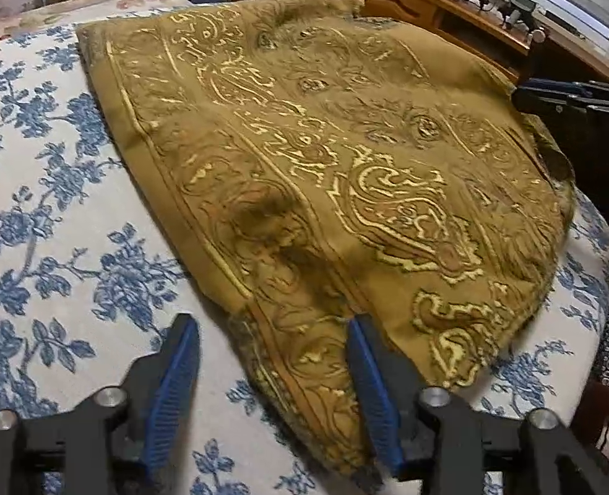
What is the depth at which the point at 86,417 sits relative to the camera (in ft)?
0.215

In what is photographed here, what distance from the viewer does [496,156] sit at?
0.735 ft

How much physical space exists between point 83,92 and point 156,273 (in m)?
0.153

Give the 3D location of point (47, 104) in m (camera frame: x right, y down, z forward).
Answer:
(-0.160, -0.088, 0.186)

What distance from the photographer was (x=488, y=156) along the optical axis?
22.2 cm

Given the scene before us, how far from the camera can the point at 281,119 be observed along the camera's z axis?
0.194 meters

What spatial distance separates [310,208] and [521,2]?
1.462m

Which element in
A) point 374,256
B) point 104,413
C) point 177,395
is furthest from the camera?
point 374,256

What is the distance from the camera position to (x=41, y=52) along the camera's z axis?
0.743ft

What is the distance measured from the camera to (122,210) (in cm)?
15.4

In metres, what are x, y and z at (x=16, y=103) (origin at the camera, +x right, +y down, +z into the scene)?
(-0.185, -0.091, 0.181)

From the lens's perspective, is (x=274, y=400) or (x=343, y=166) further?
(x=343, y=166)

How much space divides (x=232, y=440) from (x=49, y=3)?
6.419 ft

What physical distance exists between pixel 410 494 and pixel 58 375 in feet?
0.417

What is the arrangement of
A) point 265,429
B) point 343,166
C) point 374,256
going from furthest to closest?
point 343,166
point 374,256
point 265,429

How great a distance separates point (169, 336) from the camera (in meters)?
0.104

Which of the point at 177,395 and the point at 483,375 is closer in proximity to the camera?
the point at 177,395

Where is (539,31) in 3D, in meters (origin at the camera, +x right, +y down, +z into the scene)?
(0.509, -0.439, 0.590)

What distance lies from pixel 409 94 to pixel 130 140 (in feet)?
0.644

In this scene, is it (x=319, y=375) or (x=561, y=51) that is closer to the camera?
(x=319, y=375)

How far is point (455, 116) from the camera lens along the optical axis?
245 millimetres

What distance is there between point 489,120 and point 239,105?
182 mm

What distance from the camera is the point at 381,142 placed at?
0.665 feet
